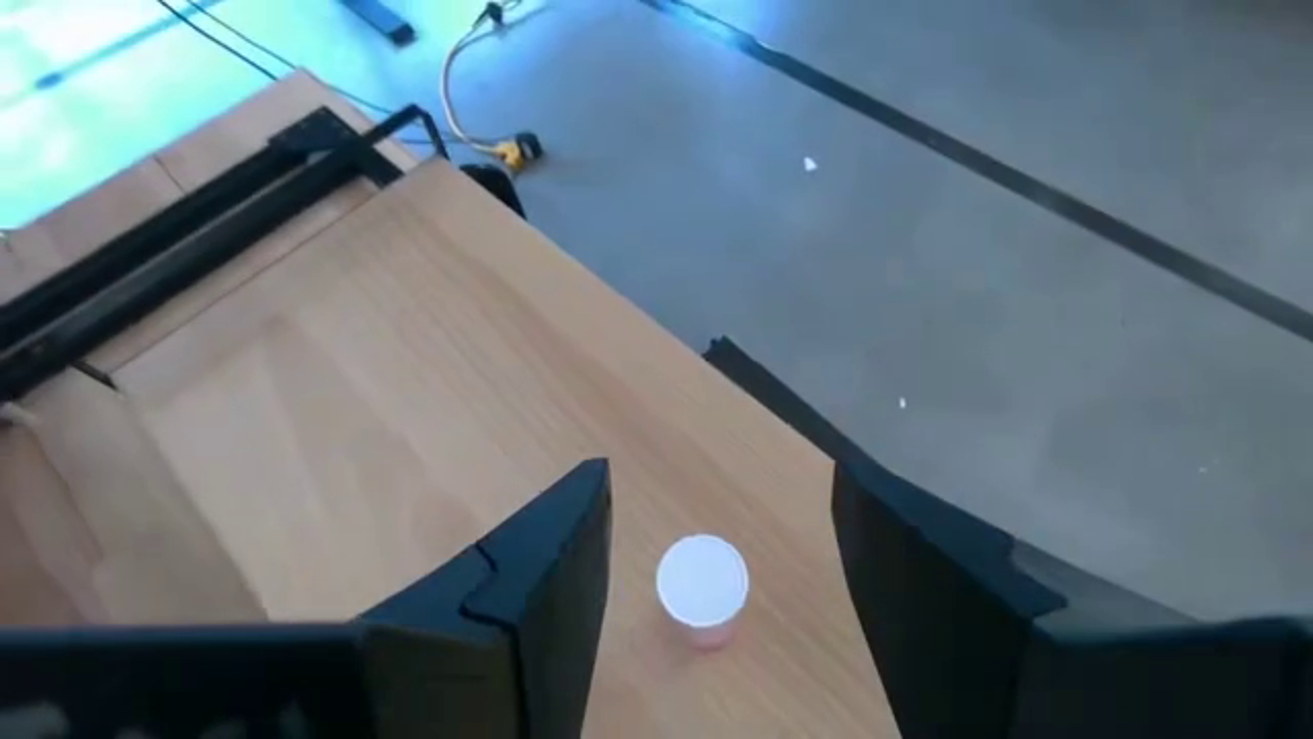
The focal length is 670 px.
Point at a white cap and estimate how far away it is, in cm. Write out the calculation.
Position in the image: (700, 571)
Endpoints: (702, 534), (702, 627)
Size in the image = 627 - 534 = 93 px
Actual size ~ 2.5 cm
Distance = focal length * actual size / size in the image = 670 * 2.5 / 93 = 18.0 cm
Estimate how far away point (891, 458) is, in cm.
129.5
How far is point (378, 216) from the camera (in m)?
0.36
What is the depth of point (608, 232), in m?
1.65
